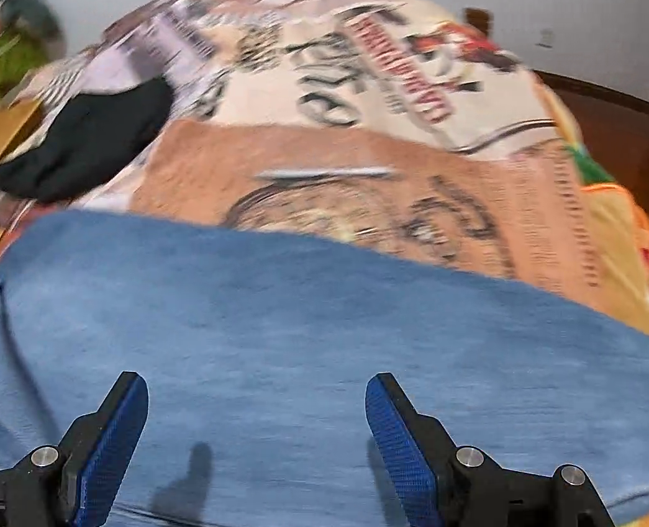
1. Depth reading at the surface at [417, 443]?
79 mm
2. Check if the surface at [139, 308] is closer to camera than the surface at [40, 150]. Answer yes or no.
yes
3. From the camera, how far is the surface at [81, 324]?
189 mm
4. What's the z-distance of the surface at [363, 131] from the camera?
340 mm
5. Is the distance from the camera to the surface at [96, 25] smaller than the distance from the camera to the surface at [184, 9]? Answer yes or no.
no
